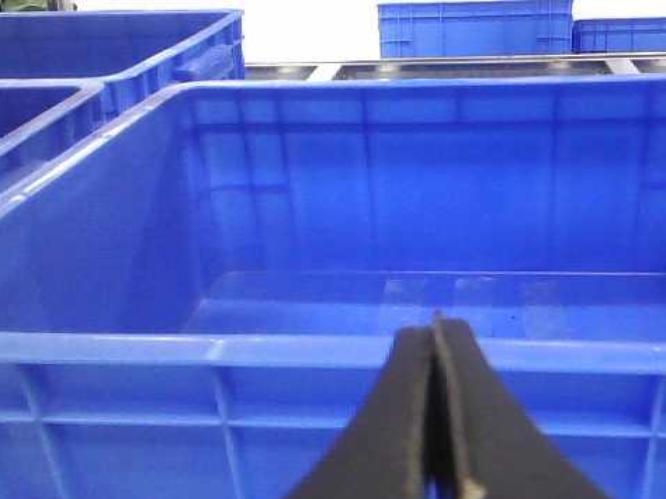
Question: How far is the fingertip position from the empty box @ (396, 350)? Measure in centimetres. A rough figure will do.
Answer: 2

